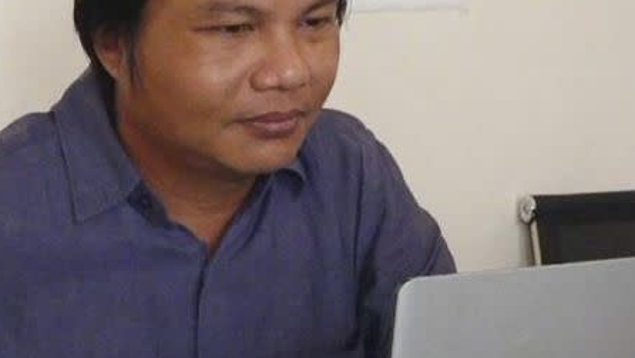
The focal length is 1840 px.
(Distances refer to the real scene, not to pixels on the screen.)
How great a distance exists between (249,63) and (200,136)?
0.08 metres

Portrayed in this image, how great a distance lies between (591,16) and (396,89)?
1.03ft

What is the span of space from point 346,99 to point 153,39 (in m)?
0.68

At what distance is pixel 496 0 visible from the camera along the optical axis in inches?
96.0

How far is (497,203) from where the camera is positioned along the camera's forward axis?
8.10ft

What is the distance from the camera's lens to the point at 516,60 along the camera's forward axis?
8.09 ft

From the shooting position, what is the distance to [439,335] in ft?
3.43

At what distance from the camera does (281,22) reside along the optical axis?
5.48ft

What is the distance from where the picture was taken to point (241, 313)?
177 centimetres

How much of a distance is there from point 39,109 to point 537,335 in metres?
1.21

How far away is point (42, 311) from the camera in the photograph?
5.60 feet

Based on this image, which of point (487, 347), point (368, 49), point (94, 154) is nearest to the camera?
point (487, 347)

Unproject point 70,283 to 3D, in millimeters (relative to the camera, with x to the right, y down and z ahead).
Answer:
(-230, 97, 1717)

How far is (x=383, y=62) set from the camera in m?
2.37

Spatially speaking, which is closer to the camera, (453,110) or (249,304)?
(249,304)

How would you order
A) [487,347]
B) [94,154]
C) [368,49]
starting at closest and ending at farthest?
[487,347]
[94,154]
[368,49]

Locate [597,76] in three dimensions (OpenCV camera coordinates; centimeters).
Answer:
(38, -14, 253)

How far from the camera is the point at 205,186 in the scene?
5.79 feet

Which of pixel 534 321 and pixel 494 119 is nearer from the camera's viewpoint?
pixel 534 321

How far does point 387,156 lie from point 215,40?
1.02 ft

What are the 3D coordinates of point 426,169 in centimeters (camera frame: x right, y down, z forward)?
(14, -1, 243)

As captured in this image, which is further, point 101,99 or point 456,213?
point 456,213

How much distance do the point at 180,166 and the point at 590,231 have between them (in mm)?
820
